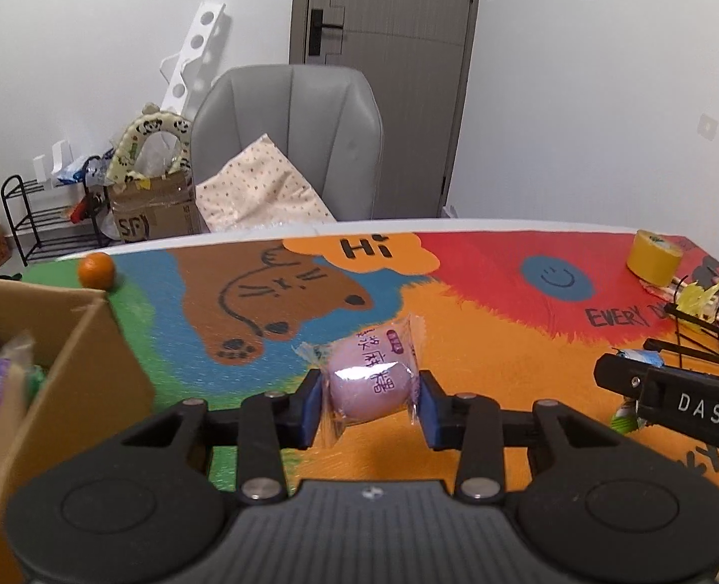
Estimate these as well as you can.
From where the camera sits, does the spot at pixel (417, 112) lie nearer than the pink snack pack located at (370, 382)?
no
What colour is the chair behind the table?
The chair is grey.
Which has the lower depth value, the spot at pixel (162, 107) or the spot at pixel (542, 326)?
the spot at pixel (542, 326)
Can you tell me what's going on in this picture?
A black two-fingered gripper holds a pink item in a clear wrapper above a brightly painted table, with a chair, a door and some boxes around it.
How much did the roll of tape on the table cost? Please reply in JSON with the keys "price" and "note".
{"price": null, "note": "The photo doesn't show what the roll of tape cost, so I can't tell."}
